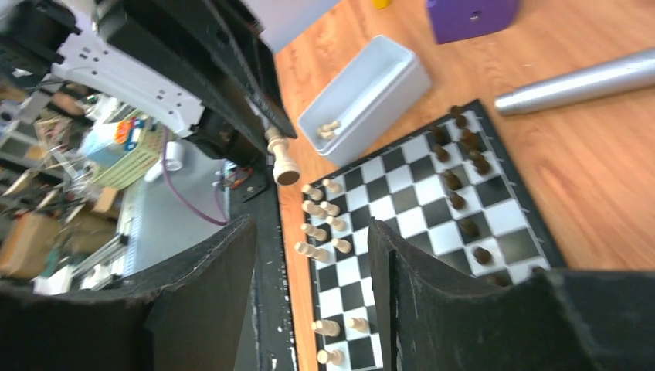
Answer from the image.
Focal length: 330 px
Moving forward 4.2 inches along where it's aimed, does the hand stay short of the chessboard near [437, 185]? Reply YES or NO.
YES.
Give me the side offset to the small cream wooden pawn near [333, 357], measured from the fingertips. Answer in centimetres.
Relative to the jaws, the side-to-side position of the small cream wooden pawn near [333, 357] is 1.6 centimetres right.
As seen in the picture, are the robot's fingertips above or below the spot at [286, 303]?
In the picture, the robot's fingertips are above the spot at [286, 303].
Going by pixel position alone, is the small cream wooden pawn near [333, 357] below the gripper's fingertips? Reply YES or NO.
YES.
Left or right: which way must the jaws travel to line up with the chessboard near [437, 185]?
To bring the tool in line with the chessboard near [437, 185], nudge it right.
